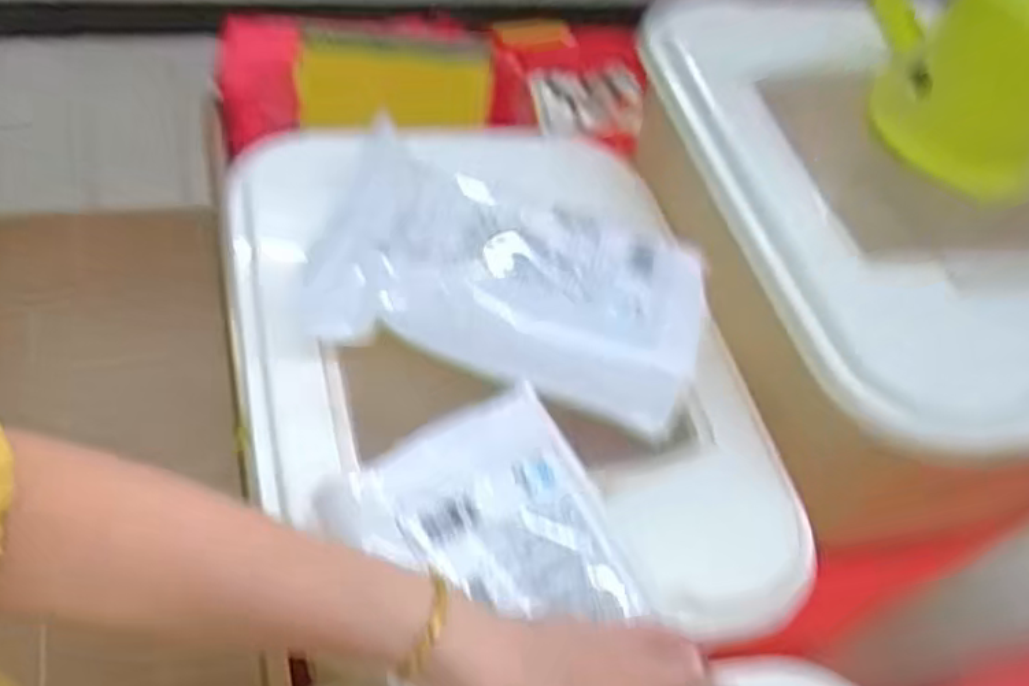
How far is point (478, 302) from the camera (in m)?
0.537
